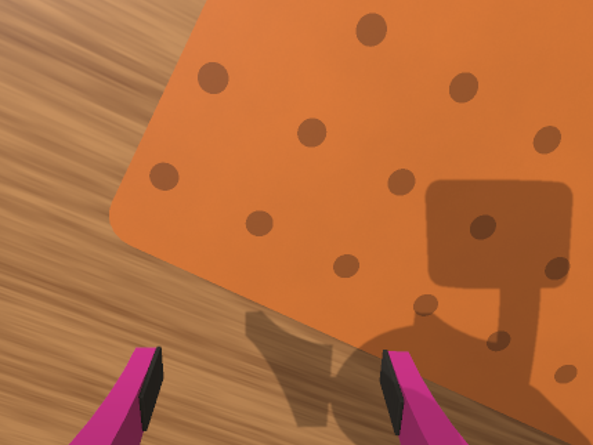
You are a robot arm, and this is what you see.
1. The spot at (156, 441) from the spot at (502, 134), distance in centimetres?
Best guess: 19.3 cm.
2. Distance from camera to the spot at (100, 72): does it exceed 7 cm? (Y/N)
Y
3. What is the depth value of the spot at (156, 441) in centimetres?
Its depth is about 22.0 cm.
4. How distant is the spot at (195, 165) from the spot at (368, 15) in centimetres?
Just about 7.8 cm.
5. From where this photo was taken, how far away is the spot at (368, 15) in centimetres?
That's 16.4 cm.
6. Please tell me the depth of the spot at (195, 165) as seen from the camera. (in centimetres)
Somewhere near 17.6 cm.
